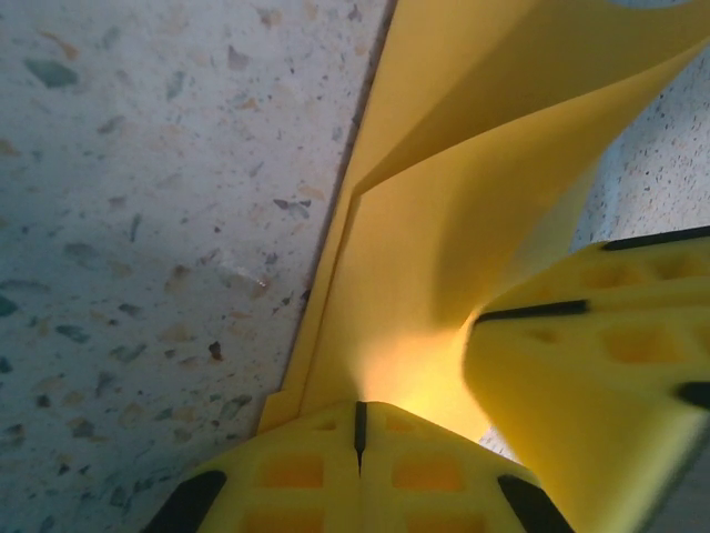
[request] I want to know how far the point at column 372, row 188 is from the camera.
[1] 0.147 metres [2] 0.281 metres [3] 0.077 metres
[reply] 3
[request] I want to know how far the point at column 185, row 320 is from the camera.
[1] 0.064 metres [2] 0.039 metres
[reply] 1
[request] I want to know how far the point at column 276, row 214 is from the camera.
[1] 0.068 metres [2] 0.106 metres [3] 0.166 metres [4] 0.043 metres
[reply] 1
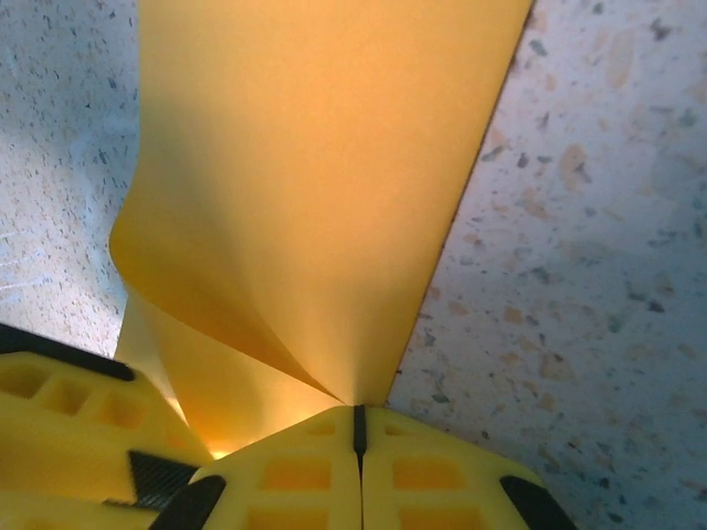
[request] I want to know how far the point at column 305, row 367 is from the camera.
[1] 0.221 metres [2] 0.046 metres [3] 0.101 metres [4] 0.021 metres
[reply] 3
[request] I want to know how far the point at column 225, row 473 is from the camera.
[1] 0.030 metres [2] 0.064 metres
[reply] 2
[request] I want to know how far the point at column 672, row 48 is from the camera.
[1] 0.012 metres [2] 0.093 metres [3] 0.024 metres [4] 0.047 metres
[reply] 4
